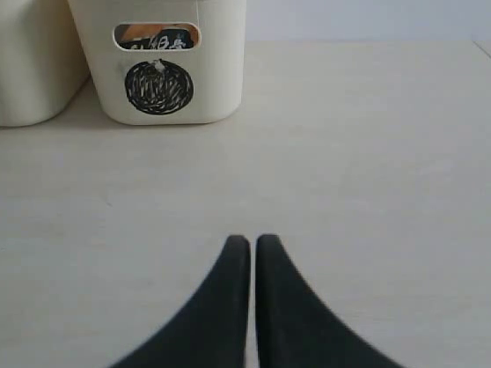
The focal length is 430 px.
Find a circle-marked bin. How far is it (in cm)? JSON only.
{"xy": [191, 85], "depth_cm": 44.2}
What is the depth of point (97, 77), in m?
0.44
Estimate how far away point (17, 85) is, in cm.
43.8
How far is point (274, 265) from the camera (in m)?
0.10
